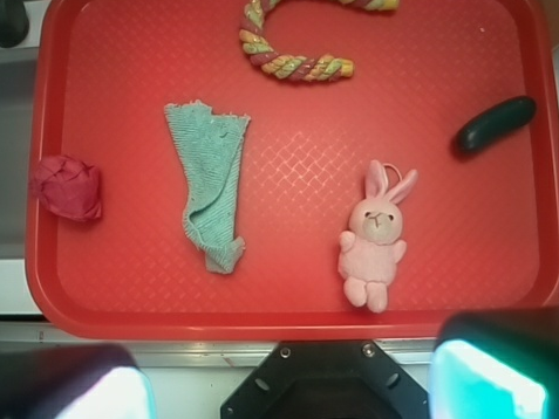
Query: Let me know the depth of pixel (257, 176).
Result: 30.1 cm.
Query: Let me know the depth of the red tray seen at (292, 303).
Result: 28.7 cm.
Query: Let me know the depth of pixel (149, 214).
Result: 30.0 cm.
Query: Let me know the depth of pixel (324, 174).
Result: 30.0 cm.
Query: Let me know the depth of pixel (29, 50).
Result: 32.9 cm.
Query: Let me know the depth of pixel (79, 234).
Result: 30.0 cm.
